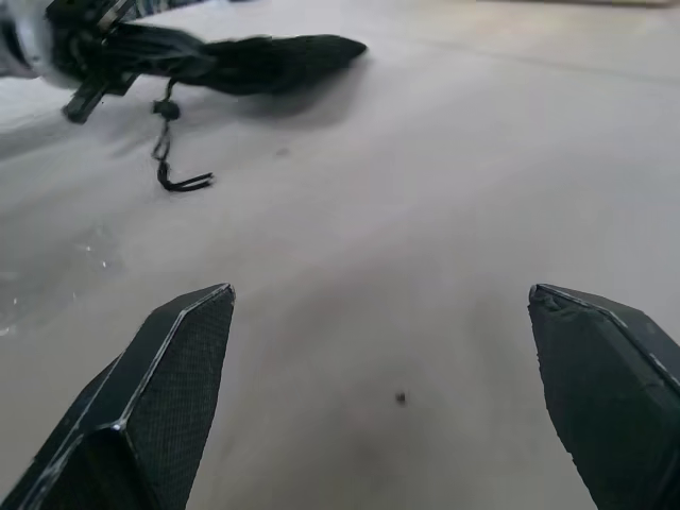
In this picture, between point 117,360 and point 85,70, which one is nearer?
point 117,360

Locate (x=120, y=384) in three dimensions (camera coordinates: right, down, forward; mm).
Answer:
(-32, 19, 61)

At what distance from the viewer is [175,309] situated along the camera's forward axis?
0.076 m

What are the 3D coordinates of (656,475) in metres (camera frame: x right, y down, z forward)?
(0.047, 0.032, 0.060)

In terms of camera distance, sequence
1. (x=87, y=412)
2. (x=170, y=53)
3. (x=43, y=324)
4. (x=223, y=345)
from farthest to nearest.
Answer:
(x=170, y=53) > (x=43, y=324) > (x=223, y=345) > (x=87, y=412)

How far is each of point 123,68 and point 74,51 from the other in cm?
3.0

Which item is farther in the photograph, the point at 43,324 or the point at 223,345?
the point at 43,324

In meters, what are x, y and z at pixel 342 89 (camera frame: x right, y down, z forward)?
(0.006, -0.118, 0.297)

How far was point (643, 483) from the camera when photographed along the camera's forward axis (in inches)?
2.44

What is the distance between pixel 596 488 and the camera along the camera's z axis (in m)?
0.070

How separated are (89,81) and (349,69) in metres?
0.182

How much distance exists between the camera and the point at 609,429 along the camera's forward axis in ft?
0.226

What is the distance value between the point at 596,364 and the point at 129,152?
279 millimetres

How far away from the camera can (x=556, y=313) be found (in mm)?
87

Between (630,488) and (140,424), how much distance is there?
0.243 feet

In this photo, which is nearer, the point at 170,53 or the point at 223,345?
the point at 223,345

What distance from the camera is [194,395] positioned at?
0.075 meters

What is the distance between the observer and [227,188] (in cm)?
22.2

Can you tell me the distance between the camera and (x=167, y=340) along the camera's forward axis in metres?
0.068

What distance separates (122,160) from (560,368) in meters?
0.265

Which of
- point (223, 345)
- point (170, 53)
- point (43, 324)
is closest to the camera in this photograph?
point (223, 345)

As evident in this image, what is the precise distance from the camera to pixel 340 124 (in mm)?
259

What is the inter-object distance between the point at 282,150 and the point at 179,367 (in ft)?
0.629
